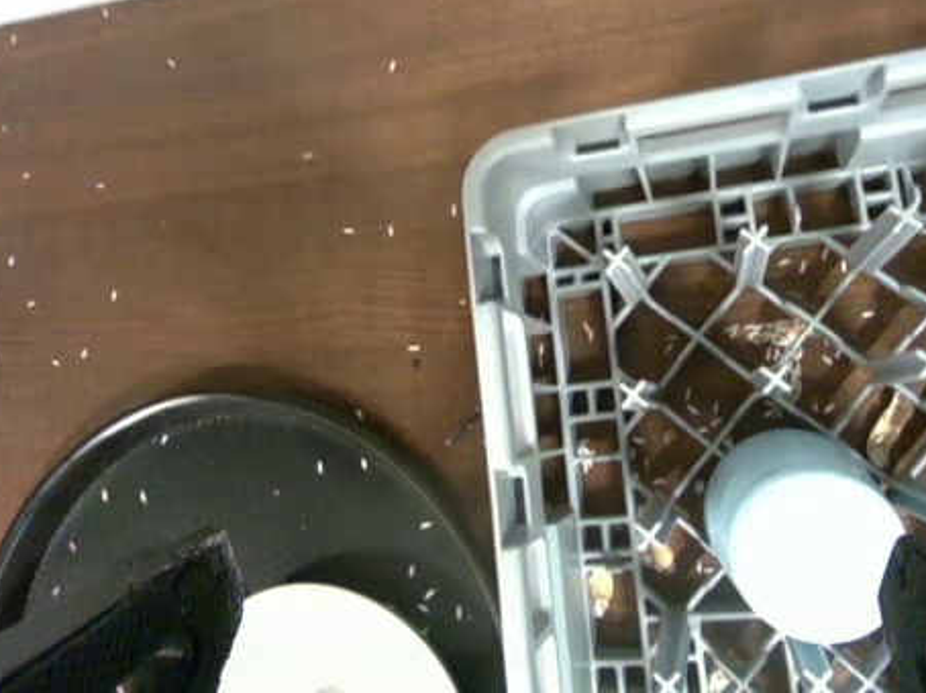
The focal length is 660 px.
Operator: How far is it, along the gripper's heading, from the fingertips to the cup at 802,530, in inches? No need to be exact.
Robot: The cup at 802,530: 4 inches.
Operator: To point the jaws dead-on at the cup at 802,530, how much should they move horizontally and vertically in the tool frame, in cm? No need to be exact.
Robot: You'd move 8 centimeters to the right and 8 centimeters down.
